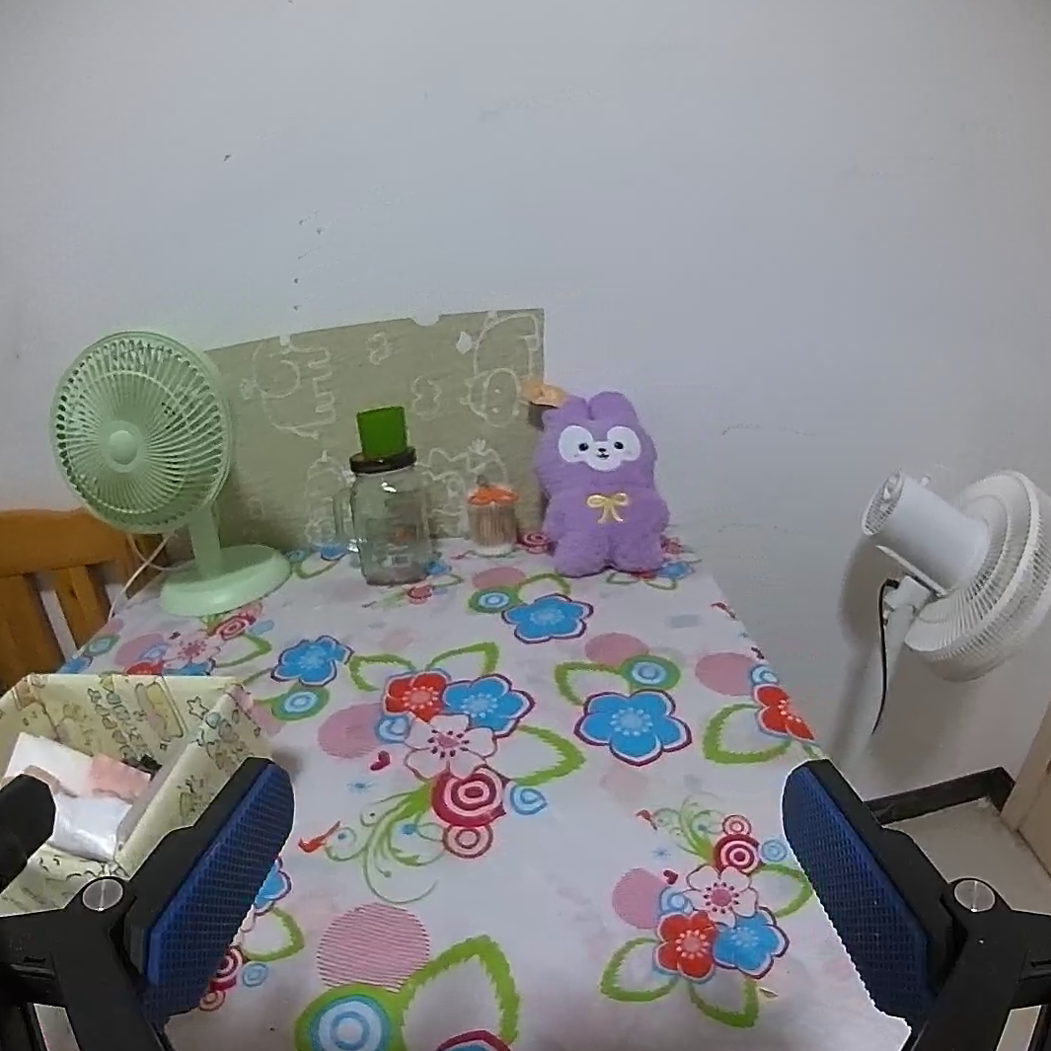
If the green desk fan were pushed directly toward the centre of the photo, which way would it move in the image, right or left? right
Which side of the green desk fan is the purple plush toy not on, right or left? left
